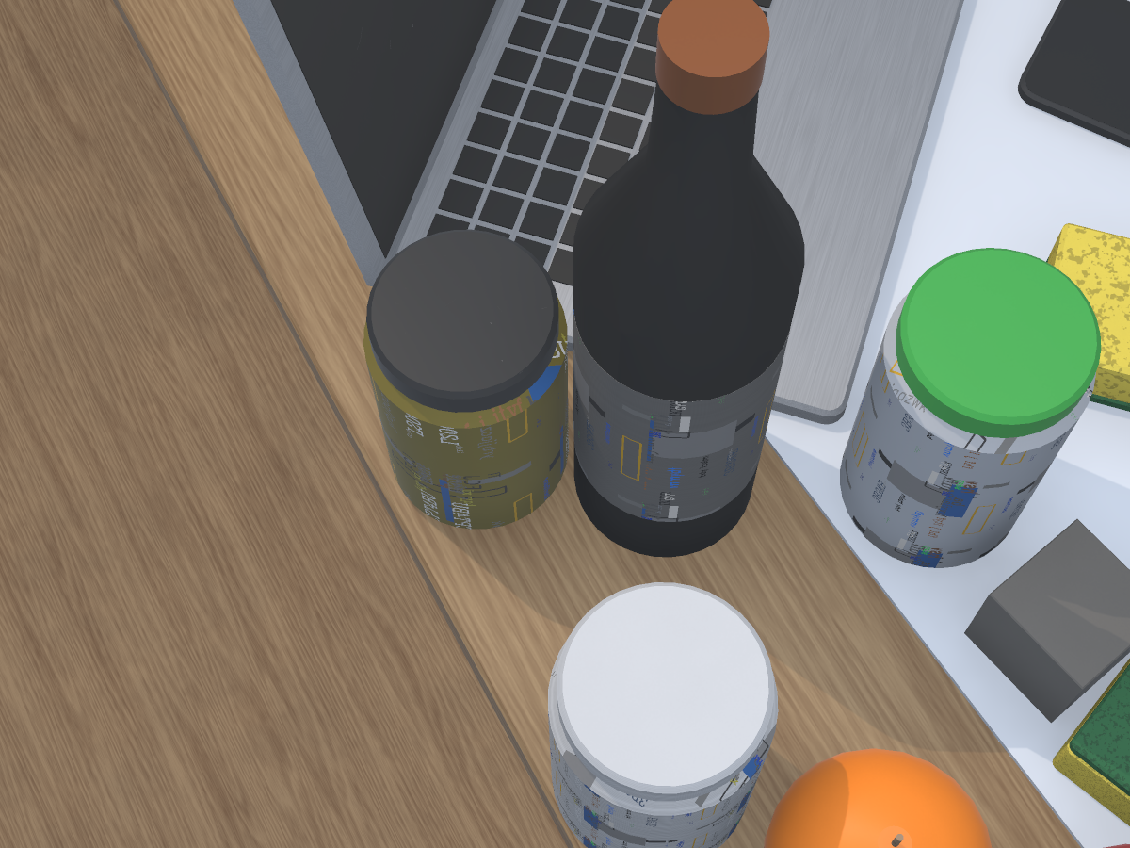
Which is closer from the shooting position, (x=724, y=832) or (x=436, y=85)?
(x=724, y=832)

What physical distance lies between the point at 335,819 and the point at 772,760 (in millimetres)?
716

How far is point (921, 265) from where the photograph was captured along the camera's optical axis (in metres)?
0.78

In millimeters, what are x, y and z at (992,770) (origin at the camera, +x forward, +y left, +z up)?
(689, -168, -136)

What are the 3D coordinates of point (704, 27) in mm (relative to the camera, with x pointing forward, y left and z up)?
(470, -38, 106)

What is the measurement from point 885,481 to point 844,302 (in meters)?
0.12

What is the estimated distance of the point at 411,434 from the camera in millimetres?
655

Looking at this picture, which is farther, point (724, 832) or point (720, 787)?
point (724, 832)

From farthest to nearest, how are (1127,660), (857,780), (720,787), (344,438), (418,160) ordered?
(344,438), (418,160), (1127,660), (857,780), (720,787)

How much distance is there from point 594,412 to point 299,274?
0.683ft

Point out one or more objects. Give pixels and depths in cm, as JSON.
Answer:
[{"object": "block", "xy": [1057, 620], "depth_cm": 66.1}]

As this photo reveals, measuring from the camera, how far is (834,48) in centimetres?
81.6

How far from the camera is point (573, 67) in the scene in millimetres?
812

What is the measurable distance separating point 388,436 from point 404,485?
1.56 inches

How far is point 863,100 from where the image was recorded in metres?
0.80

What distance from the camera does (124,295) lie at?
5.021ft

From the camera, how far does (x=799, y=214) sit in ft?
2.56

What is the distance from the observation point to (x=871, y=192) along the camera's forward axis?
0.78 meters
